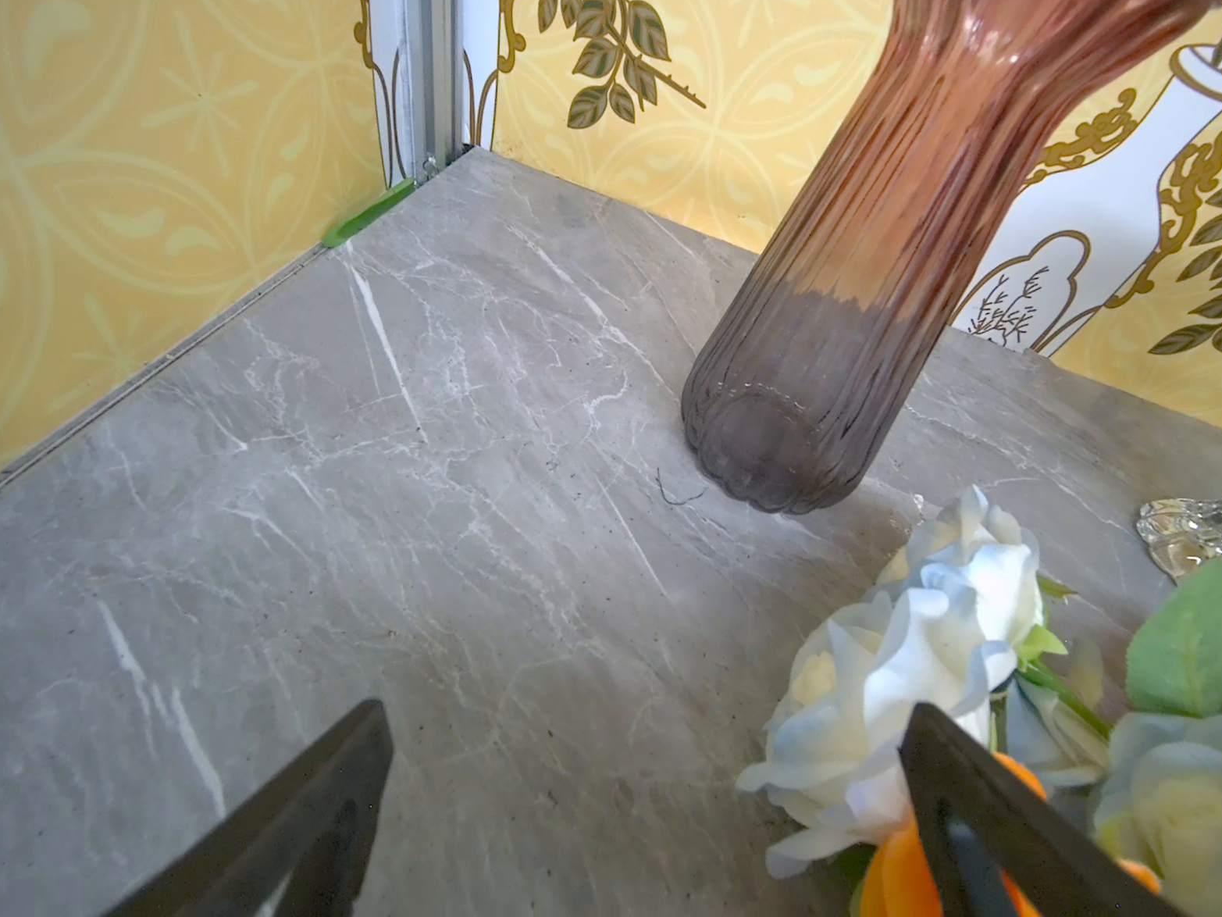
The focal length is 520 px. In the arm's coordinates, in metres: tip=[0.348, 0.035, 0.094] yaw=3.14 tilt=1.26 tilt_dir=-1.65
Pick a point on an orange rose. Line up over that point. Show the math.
Orange rose: pixel (896, 883)
Going straight down, the gripper lands at: (565, 834)
Offset right in the picture: about 0.076 m
Offset up in the picture: about -0.015 m
Picture right, in the arm's axes = (cos(yaw), sin(yaw)) = (cos(3.14), sin(3.14)) = (-1.000, 0.002)
Picture up, in the arm's axes = (-sin(yaw), cos(yaw)) = (-0.002, -1.000)
Move = offset right * picture right + offset up * picture up = 0.076 * (-1.000, 0.002) + (-0.015) * (-0.002, -1.000) = (-0.076, 0.015) m
Target = tip + move = (0.348, 0.035) + (-0.076, 0.015) = (0.272, 0.050) m
Length of the move = sqrt((-0.076)^2 + 0.015^2) = 0.077 m
Already lined up (within 0.02 m)? 0.077 >= 0.02, so no
